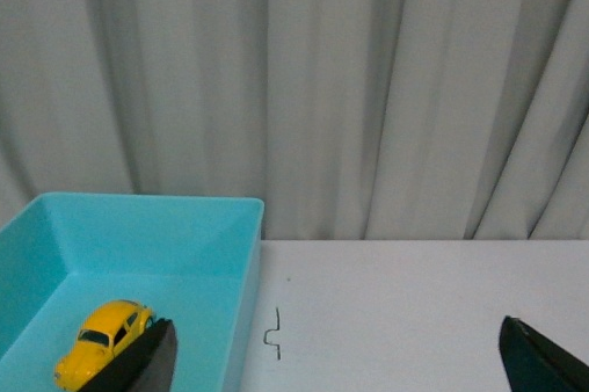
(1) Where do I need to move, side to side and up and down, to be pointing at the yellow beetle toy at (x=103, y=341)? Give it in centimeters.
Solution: left 16.7; down 21.5
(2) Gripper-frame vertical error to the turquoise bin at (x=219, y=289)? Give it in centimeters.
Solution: down 24.8
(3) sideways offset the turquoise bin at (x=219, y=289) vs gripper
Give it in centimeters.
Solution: left 8.4
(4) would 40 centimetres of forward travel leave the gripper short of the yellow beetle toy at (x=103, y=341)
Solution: no
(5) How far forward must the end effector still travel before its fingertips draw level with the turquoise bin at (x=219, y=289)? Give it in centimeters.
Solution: 33.0
